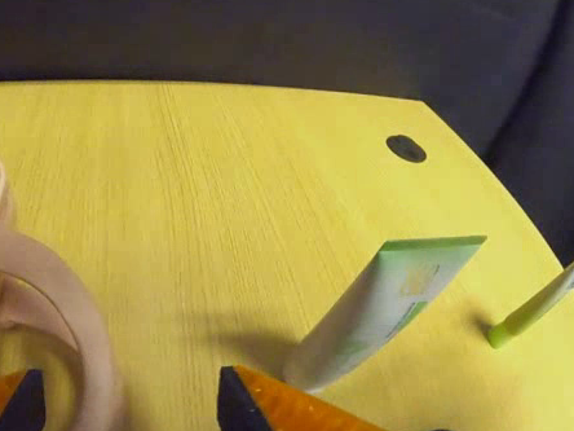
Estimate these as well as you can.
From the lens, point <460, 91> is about 64.8 cm away.
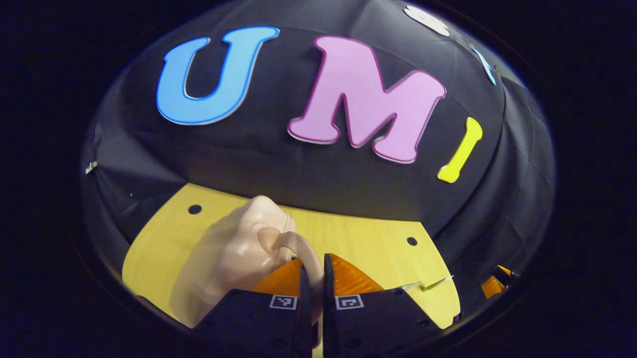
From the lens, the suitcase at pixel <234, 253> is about 10.7 cm away.
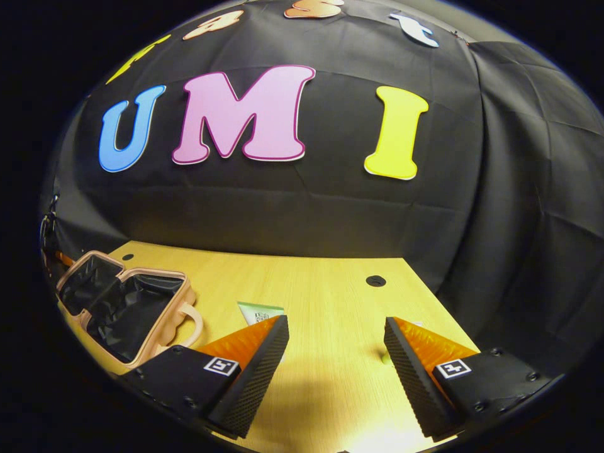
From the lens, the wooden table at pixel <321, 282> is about 49.3 cm away.
